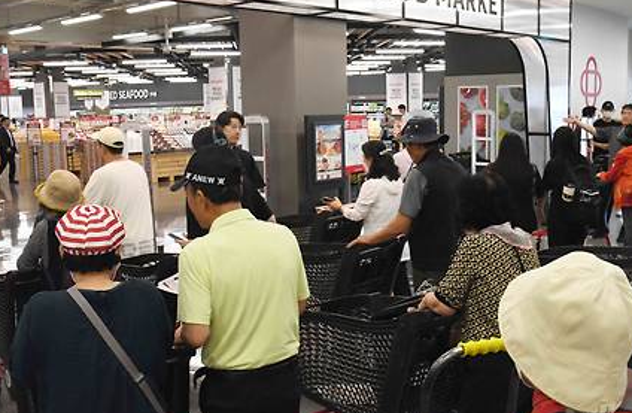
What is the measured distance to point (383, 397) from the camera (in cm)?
287

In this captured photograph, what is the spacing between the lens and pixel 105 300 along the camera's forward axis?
2.10 m

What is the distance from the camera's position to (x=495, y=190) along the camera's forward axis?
108 inches

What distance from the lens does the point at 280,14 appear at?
7.69 m

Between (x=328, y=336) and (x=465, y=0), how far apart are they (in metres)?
6.87

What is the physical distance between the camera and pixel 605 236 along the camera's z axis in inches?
293

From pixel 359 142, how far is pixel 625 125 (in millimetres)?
3043

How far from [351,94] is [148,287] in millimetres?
35276

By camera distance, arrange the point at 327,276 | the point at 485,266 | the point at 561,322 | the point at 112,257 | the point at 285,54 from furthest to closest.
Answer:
1. the point at 285,54
2. the point at 327,276
3. the point at 485,266
4. the point at 112,257
5. the point at 561,322

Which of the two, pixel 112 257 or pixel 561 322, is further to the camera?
pixel 112 257

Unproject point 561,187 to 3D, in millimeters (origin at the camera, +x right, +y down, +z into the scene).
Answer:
(2124, -168, 6292)

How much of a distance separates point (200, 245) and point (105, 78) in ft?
109

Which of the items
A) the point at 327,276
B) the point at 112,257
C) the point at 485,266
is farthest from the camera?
the point at 327,276

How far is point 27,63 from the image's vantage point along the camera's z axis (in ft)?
78.9

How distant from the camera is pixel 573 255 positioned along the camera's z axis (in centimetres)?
129

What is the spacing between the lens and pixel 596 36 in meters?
13.3

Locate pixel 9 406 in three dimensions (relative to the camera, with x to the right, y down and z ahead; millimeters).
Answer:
(-1909, 1243, 4645)

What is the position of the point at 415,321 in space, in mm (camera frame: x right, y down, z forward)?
(373, 431, 2758)

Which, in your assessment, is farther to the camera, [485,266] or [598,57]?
[598,57]

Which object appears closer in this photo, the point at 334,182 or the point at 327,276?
the point at 327,276

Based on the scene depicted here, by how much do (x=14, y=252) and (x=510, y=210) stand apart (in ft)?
28.5

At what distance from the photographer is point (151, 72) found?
29.8m

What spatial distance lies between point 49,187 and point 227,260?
1.88 meters
